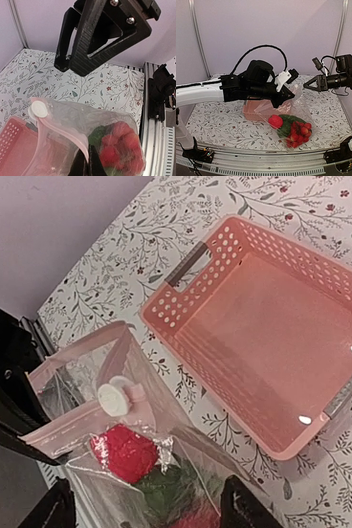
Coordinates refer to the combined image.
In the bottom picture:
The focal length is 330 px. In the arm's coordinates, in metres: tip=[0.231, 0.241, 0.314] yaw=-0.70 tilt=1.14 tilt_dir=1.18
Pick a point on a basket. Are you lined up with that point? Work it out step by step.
Basket: at (314, 265)
Where the gripper would land, going straight down: (302, 497)
Error right in the image ≈ 0.091 m
Error up in the image ≈ 0.257 m
Image right, in the arm's axes = (cos(yaw), sin(yaw)) = (cos(-0.70), sin(-0.70)) = (0.765, -0.644)
Image up, in the arm's axes = (-sin(yaw), cos(yaw)) = (0.644, 0.765)
Move = error right × image right + error up × image up = 0.091 × (0.765, -0.644) + 0.257 × (0.644, 0.765) = (0.235, 0.138) m
New position = tip + move = (0.231, 0.241) + (0.235, 0.138) = (0.466, 0.379) m
Distance to move = √(0.235² + 0.138²) = 0.273 m
Lined up (within 0.02 m)? 0.273 ≥ 0.02, so no
